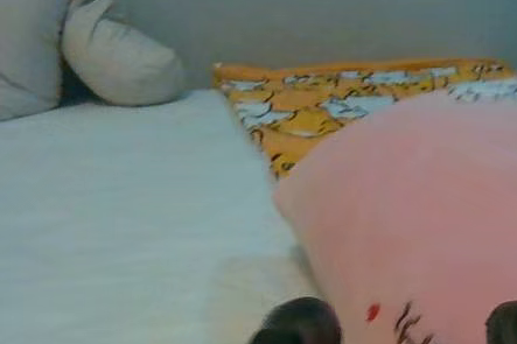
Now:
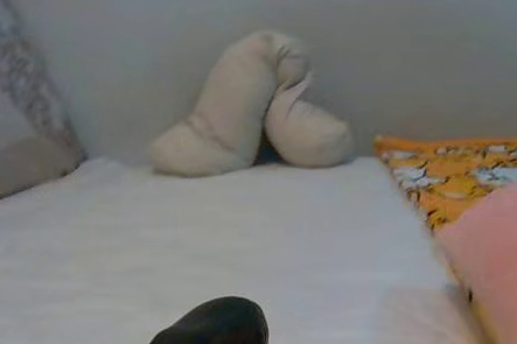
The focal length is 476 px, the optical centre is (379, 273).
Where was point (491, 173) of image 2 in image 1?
[344, 104]
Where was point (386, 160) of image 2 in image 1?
[227, 93]
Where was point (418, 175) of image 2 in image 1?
[263, 110]
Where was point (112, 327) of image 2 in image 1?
out of view
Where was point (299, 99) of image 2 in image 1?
[103, 19]
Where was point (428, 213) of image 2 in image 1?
[273, 158]
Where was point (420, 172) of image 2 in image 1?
[265, 106]
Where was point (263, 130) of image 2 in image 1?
[62, 60]
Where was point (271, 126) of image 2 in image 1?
[71, 55]
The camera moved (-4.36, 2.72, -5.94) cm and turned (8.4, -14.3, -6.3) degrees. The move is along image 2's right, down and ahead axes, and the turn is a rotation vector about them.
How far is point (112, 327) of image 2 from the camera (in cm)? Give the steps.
Same point in image 1: out of view, so can't triangulate
Depth by eye ~ 46.4 cm
